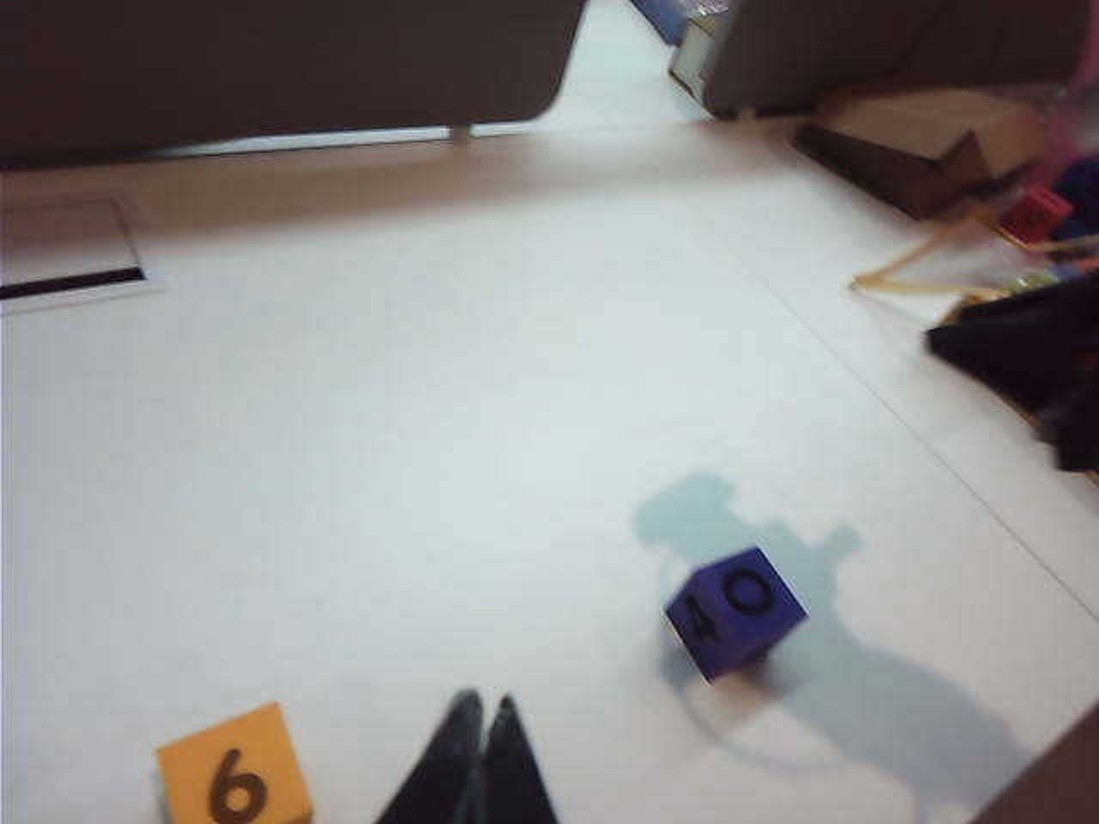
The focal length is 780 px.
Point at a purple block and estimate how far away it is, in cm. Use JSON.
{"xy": [737, 605], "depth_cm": 44.5}
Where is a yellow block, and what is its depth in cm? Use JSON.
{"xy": [234, 775], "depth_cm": 32.1}
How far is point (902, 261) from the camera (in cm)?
85.9
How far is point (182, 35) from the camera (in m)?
0.565
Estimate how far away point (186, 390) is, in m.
0.505
